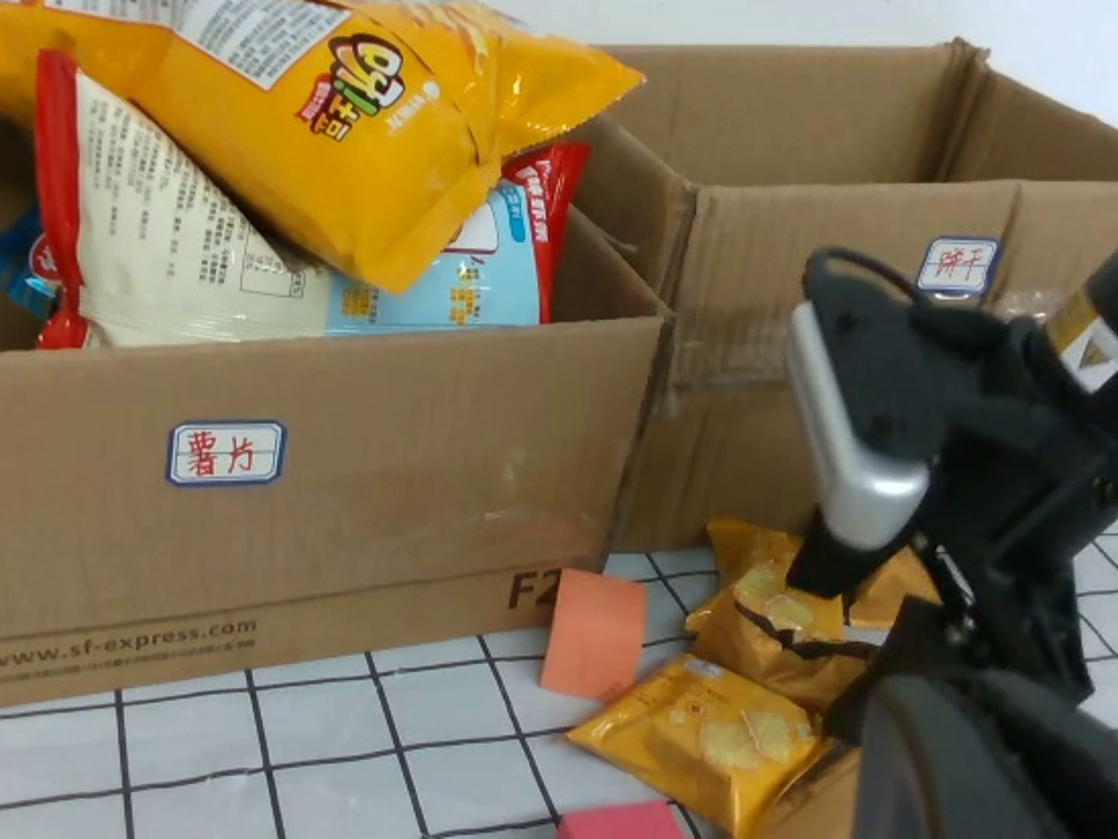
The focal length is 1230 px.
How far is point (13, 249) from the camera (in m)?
0.47
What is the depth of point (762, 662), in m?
0.48
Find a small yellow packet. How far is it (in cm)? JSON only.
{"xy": [699, 734], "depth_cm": 45.2}
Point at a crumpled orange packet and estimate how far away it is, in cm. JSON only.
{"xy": [770, 613], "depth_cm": 52.6}
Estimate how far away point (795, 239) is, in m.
0.49
